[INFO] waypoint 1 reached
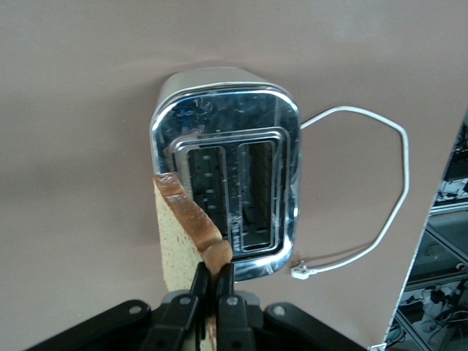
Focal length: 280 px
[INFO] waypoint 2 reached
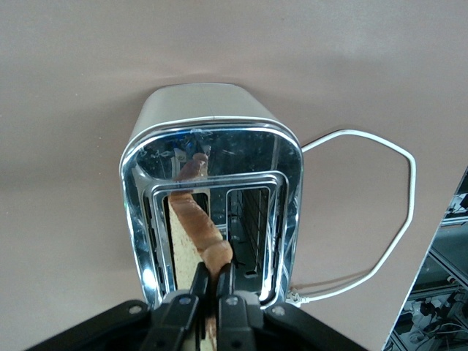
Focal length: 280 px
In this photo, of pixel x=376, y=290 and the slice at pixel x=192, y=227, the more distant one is pixel x=376, y=290.
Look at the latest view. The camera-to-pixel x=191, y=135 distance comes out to 8.1 inches.
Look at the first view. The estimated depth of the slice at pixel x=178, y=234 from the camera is 7.0 inches.
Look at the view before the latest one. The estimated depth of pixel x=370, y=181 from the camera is 22.1 inches.
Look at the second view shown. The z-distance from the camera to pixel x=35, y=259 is 17.1 inches.
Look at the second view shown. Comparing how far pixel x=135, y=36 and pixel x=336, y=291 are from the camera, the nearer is pixel x=135, y=36.
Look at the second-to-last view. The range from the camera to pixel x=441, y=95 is 20.0 inches.
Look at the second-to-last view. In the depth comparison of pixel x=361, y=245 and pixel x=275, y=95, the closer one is pixel x=275, y=95.
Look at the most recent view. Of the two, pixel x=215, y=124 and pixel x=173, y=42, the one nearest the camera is pixel x=215, y=124.
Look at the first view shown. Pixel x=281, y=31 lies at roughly 16.1 inches from the camera.
